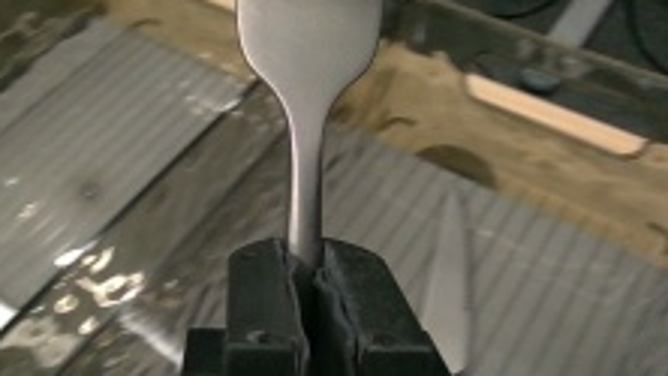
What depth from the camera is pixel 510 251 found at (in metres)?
0.318

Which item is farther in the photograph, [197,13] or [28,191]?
[197,13]

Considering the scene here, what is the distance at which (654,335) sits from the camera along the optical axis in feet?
0.854

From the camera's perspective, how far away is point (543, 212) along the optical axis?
1.099 ft

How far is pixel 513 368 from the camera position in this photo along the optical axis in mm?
280

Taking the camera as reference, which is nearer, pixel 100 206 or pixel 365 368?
pixel 365 368

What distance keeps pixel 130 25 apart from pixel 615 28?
1.367 m

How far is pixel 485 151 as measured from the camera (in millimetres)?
343

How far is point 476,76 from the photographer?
1.048ft

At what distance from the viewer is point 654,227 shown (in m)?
0.327

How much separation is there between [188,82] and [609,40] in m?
1.343

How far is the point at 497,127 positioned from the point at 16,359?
0.240 m

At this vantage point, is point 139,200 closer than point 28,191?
Yes

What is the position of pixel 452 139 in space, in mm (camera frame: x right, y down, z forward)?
(58, -24, 349)

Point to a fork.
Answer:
(308, 19)

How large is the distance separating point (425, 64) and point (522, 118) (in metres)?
0.051

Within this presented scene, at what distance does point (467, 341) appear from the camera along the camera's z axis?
0.283 metres

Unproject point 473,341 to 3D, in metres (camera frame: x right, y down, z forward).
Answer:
(0.059, 0.066, 0.287)

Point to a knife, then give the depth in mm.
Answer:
(449,278), 302 mm
